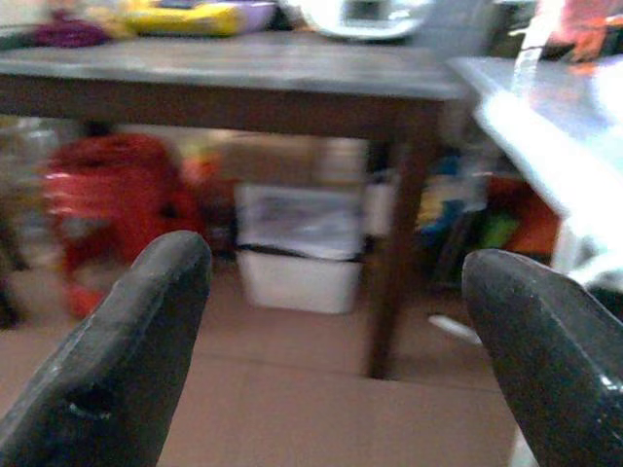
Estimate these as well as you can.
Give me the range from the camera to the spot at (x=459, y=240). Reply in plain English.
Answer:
The camera is separated from the spot at (x=459, y=240) by 1.058 m.
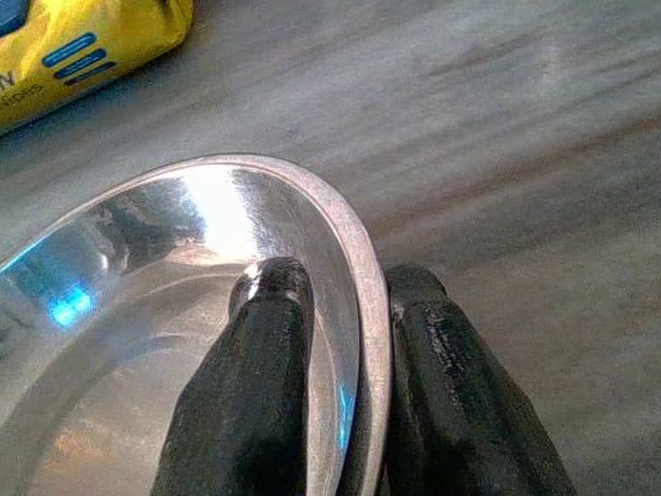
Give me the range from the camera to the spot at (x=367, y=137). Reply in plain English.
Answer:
The camera is separated from the spot at (x=367, y=137) by 0.165 m.
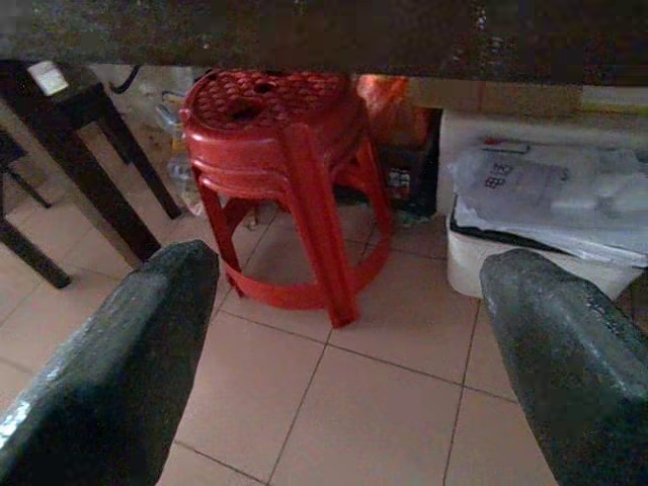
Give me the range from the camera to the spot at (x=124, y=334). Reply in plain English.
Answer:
The camera is separated from the spot at (x=124, y=334) by 0.062 m.
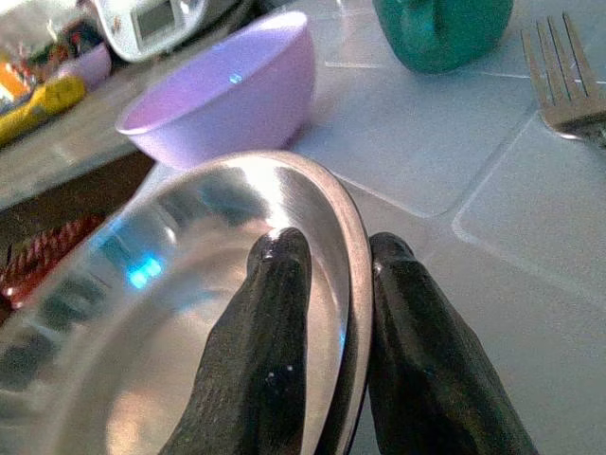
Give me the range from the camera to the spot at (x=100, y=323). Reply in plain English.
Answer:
The camera is separated from the spot at (x=100, y=323) by 0.173 m.
